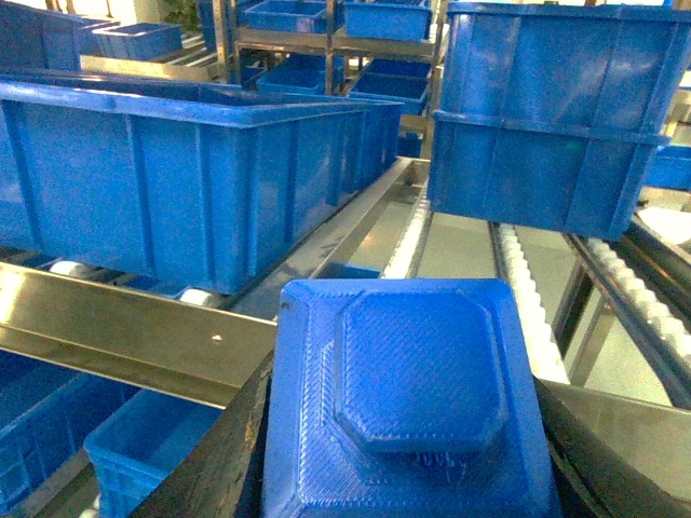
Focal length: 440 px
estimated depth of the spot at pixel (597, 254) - 680 mm
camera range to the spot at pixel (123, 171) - 388 mm
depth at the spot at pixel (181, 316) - 359 mm
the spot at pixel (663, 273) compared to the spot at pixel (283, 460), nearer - The spot at pixel (283, 460)
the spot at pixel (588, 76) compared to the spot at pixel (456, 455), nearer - The spot at pixel (456, 455)
